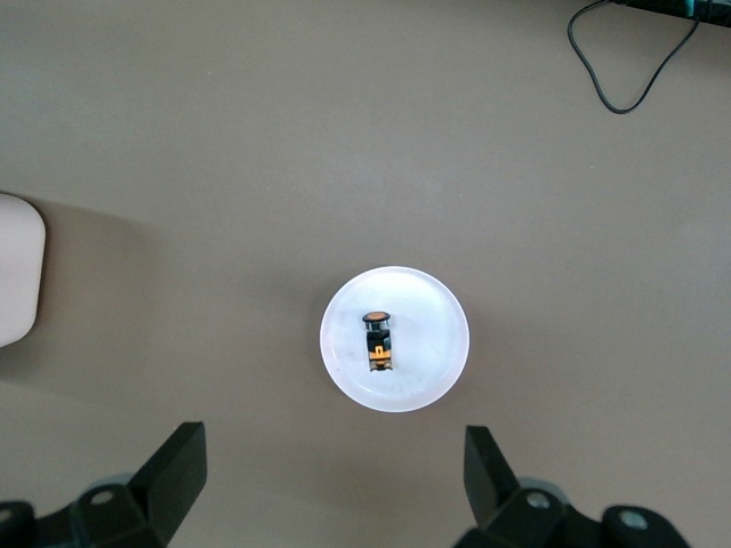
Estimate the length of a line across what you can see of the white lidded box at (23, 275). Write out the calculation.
Physical span: about 18.0 cm
Opposite edges: (23, 200), (23, 337)
Span in the image = 337 - 200 = 137 px
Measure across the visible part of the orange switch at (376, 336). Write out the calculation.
Physical span: about 7.1 cm
Opposite edges: (375, 311), (379, 370)
Span in the image = sqrt((379 - 375)^2 + (370 - 311)^2) = 59 px
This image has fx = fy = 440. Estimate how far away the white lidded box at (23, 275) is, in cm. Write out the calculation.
Depth = focal length * physical span / span in the image = 440 * 18.0 / 137 = 57.8 cm
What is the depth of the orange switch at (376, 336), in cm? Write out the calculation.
Depth = focal length * physical span / span in the image = 440 * 7.1 / 59 = 52.9 cm
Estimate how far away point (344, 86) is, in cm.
54.1
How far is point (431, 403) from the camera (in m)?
0.572
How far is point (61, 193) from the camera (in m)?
0.579
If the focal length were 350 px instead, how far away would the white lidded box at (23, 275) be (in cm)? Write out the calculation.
Depth = focal length * physical span / span in the image = 350 * 18.0 / 137 = 46.0 cm
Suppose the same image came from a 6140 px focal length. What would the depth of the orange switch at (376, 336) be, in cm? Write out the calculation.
Depth = focal length * physical span / span in the image = 6140 * 7.1 / 59 = 738.9 cm
